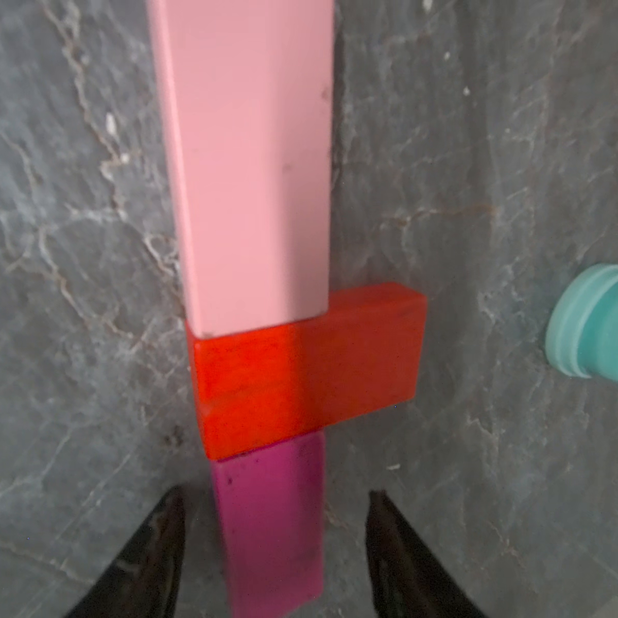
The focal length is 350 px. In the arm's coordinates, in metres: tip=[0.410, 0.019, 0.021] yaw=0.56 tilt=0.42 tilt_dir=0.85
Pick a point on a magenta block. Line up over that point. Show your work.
Magenta block: pixel (270, 524)
Going straight down, the gripper lands at: (282, 507)
Gap right in the image ≈ -0.004 m
Gap up in the image ≈ 0.000 m
Image right, in the arm's axes = (cos(yaw), sin(yaw)) = (cos(0.56), sin(0.56)) = (0.847, 0.531)
Image up, in the arm's axes = (-sin(yaw), cos(yaw)) = (-0.531, 0.847)
Move = gap right × image right + gap up × image up = -0.004 × (0.847, 0.531) + 0.000 × (-0.531, 0.847) = (-0.003, -0.002) m
New position = tip + move = (0.410, 0.019) + (-0.003, -0.002) = (0.407, 0.017) m
Length of the move = √((-0.003)² + (-0.002)²) = 0.004 m
Lined up before the move (within 0.02 m)? 0.004 < 0.02, so yes
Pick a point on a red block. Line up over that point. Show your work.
Red block: pixel (306, 370)
Going straight down, the gripper lands at: (282, 507)
Gap right in the image ≈ 0.004 m
Gap up in the image ≈ 0.041 m
Image right, in the arm's axes = (cos(yaw), sin(yaw)) = (cos(0.56), sin(0.56)) = (0.847, 0.531)
Image up, in the arm's axes = (-sin(yaw), cos(yaw)) = (-0.531, 0.847)
Move = gap right × image right + gap up × image up = 0.004 × (0.847, 0.531) + 0.041 × (-0.531, 0.847) = (-0.018, 0.037) m
New position = tip + move = (0.410, 0.019) + (-0.018, 0.037) = (0.392, 0.056) m
Length of the move = √((-0.018)² + 0.037²) = 0.041 m
Lined up before the move (within 0.02 m)? 0.041 ≥ 0.02, so no
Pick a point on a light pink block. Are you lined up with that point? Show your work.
Light pink block: pixel (252, 160)
Going straight down, the gripper lands at: (282, 507)
Gap right in the image ≈ -0.007 m
Gap up in the image ≈ 0.082 m
Image right, in the arm's axes = (cos(yaw), sin(yaw)) = (cos(0.56), sin(0.56)) = (0.847, 0.531)
Image up, in the arm's axes = (-sin(yaw), cos(yaw)) = (-0.531, 0.847)
Move = gap right × image right + gap up × image up = -0.007 × (0.847, 0.531) + 0.082 × (-0.531, 0.847) = (-0.049, 0.066) m
New position = tip + move = (0.410, 0.019) + (-0.049, 0.066) = (0.361, 0.085) m
Length of the move = √((-0.049)² + 0.066²) = 0.082 m
Lined up (within 0.02 m)? 0.082 ≥ 0.02, so no
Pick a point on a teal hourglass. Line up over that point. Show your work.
Teal hourglass: pixel (606, 321)
Going straight down, the gripper lands at: (282, 507)
Gap right in the image ≈ 0.122 m
Gap up in the image ≈ 0.036 m
Image right, in the arm's axes = (cos(yaw), sin(yaw)) = (cos(0.56), sin(0.56)) = (0.847, 0.531)
Image up, in the arm's axes = (-sin(yaw), cos(yaw)) = (-0.531, 0.847)
Move = gap right × image right + gap up × image up = 0.122 × (0.847, 0.531) + 0.036 × (-0.531, 0.847) = (0.084, 0.095) m
New position = tip + move = (0.410, 0.019) + (0.084, 0.095) = (0.494, 0.114) m
Length of the move = √(0.084² + 0.095²) = 0.127 m
Lined up before the move (within 0.02 m)? 0.127 ≥ 0.02, so no
